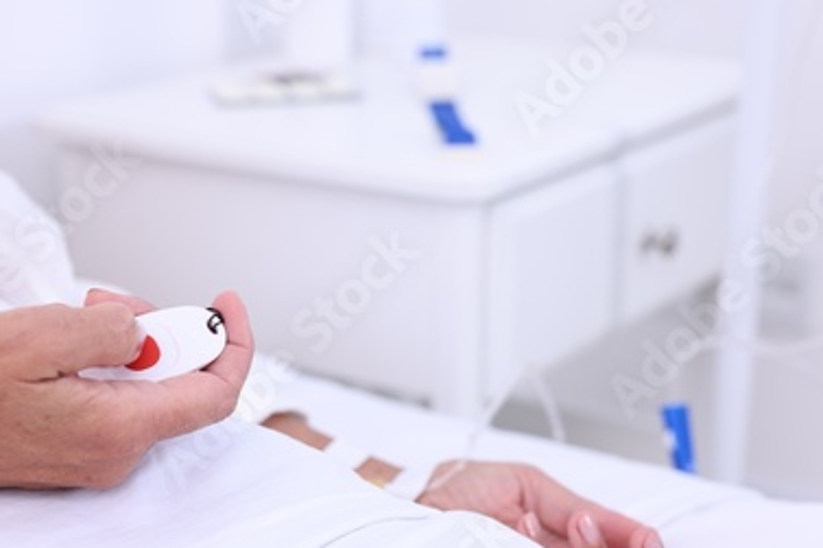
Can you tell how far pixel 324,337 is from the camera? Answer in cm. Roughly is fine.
Around 160 cm.
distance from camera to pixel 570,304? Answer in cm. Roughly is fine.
161 cm from the camera.
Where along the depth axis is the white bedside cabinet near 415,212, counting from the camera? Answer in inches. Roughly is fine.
Roughly 60 in.
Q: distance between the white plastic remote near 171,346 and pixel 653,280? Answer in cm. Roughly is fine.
Close to 71 cm.
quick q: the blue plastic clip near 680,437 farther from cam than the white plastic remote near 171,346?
yes
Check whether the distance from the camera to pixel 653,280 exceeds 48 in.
yes
